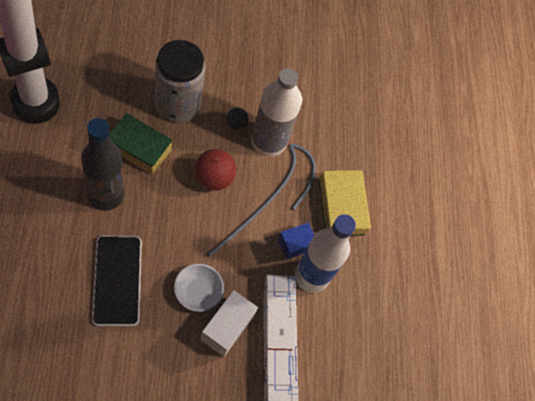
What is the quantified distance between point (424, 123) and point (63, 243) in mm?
683

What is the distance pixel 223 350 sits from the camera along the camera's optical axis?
3.809 feet

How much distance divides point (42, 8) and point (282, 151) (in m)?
0.516

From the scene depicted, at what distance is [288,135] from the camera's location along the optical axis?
1302 millimetres

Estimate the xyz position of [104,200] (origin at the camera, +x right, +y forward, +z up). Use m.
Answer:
(-0.261, 1.221, 0.001)

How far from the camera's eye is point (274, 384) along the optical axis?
1.150 meters

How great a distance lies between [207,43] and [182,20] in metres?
0.067

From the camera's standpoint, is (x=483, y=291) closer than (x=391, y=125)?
Yes

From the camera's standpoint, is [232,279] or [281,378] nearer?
[281,378]

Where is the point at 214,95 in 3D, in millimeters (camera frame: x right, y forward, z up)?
(-96, 1380, 190)

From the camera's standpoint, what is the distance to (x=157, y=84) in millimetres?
1266

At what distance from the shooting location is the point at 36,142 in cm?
129.3

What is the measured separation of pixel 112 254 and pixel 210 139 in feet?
0.887

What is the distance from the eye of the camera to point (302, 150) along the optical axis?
1358 mm

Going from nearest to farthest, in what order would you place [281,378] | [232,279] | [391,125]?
[281,378], [232,279], [391,125]

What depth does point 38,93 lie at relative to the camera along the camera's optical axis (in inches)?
49.33

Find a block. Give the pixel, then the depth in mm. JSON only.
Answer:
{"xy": [295, 240], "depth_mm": 1251}

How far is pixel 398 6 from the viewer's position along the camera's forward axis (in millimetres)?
1524

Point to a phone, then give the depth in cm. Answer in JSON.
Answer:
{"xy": [117, 281], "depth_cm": 120.8}
